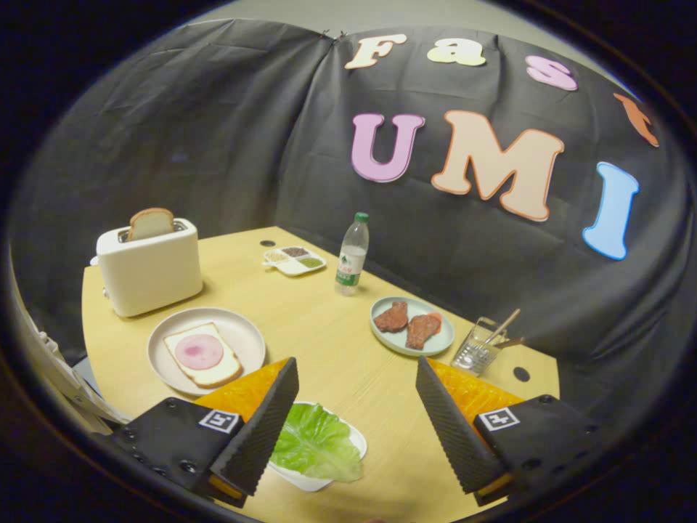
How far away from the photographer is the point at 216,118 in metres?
0.74

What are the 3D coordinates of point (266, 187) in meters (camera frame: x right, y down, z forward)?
(-0.406, -0.422, 1.079)

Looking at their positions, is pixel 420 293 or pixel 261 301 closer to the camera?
pixel 261 301

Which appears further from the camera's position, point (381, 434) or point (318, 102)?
point (318, 102)

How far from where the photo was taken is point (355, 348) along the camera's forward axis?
0.44m

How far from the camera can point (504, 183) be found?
0.53 meters

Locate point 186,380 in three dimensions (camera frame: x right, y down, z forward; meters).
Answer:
(-0.256, 0.205, 0.257)

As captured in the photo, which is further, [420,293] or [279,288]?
[420,293]

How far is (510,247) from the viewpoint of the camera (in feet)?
1.86

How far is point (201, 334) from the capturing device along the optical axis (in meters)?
0.34

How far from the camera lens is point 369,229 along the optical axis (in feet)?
2.82

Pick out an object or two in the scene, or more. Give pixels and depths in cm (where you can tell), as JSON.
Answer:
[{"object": "pale green plate", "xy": [393, 340], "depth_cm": 46.9}, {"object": "wooden table", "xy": [329, 319], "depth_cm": 50.8}, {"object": "white toaster", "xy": [149, 269]}, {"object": "small white tray", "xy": [318, 481]}, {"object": "glass", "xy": [479, 349]}, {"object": "green leaf", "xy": [315, 441], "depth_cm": 23.1}]

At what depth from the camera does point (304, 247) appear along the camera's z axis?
876 mm

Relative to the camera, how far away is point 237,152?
0.90 meters

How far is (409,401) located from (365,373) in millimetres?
98

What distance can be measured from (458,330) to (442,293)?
0.21m

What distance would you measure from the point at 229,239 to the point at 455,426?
0.91 metres

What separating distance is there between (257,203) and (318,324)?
85.8 cm
